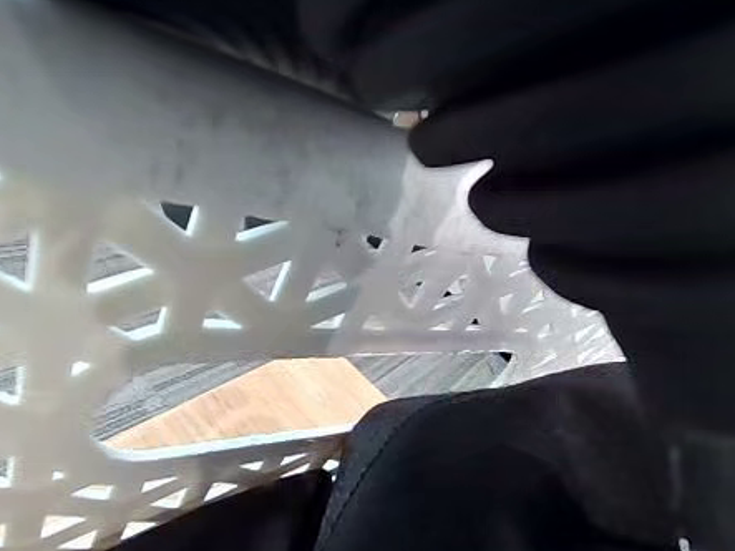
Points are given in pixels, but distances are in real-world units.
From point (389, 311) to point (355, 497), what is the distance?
0.049 m

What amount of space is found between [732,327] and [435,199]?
59 mm

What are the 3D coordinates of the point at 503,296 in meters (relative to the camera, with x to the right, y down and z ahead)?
(0.039, 0.006, 0.143)

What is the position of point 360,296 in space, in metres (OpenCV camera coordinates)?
(-0.002, 0.005, 0.119)

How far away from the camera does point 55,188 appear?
7.2 centimetres

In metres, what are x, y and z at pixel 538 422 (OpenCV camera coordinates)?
(0.040, 0.035, 0.117)

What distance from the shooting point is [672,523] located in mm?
95

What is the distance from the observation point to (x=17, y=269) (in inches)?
3.07

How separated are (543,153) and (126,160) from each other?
0.059m

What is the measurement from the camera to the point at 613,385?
114 millimetres

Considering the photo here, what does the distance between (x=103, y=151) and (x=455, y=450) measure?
9.8 centimetres

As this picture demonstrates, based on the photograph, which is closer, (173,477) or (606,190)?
(606,190)

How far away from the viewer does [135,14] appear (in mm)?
65

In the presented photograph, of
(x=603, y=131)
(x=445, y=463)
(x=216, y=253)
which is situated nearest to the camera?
(x=603, y=131)

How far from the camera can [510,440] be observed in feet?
0.382

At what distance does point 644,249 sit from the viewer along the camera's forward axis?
69 millimetres

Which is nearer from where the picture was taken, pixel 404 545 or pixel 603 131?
pixel 603 131

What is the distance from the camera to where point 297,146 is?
3.43 inches

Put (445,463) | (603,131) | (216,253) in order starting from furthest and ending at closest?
(445,463) → (216,253) → (603,131)

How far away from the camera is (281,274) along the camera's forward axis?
0.108 meters

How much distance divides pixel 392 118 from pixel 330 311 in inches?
1.82

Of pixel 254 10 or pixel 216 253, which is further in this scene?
pixel 216 253

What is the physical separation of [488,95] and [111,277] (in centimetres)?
6.6
